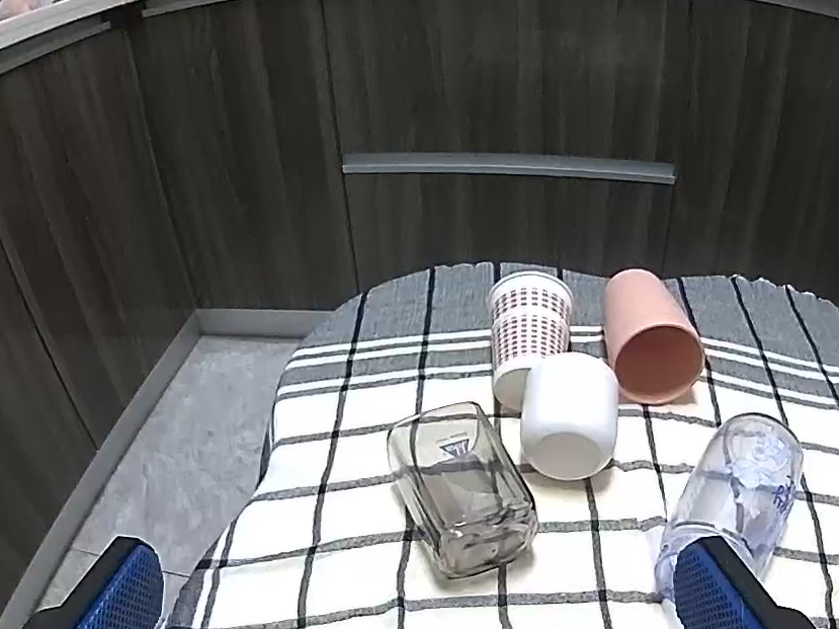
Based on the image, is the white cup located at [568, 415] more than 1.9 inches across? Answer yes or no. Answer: Yes.
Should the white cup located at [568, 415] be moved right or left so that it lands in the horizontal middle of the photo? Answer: left
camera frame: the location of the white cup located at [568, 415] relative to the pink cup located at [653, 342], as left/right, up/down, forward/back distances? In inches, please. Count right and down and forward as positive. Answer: (-3.7, 2.0, -3.4)
